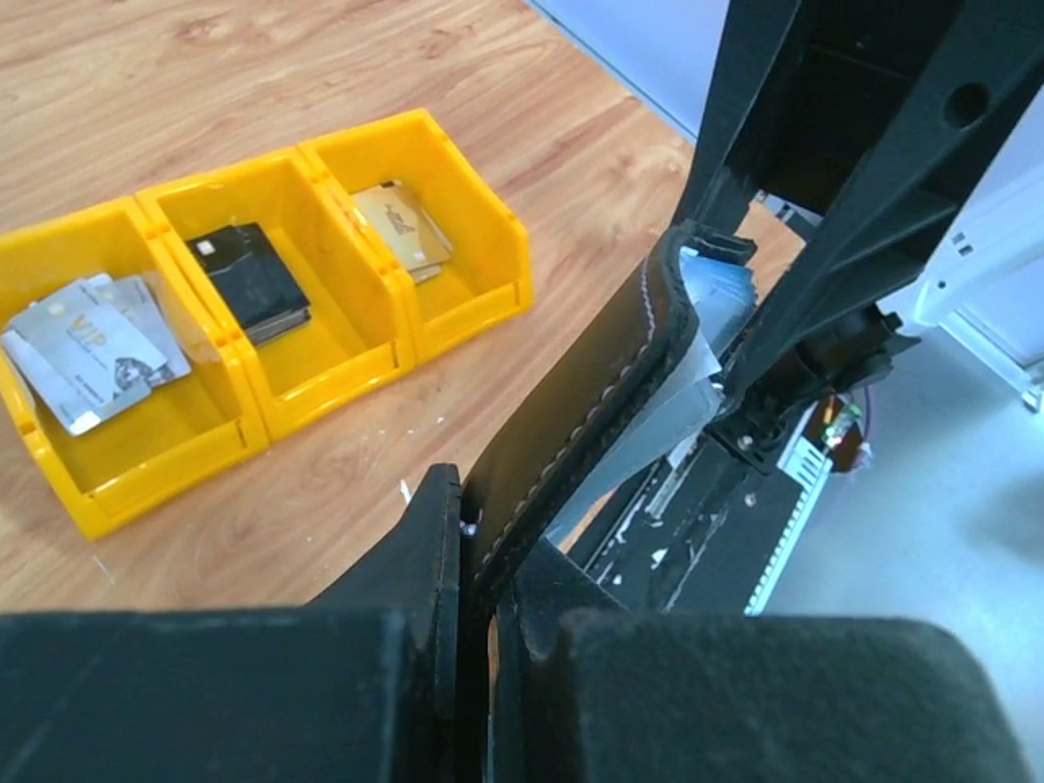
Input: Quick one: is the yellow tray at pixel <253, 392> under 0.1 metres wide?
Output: no
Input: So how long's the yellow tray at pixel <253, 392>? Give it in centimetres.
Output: about 36 centimetres
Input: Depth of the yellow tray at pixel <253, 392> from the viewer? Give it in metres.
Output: about 0.44 metres
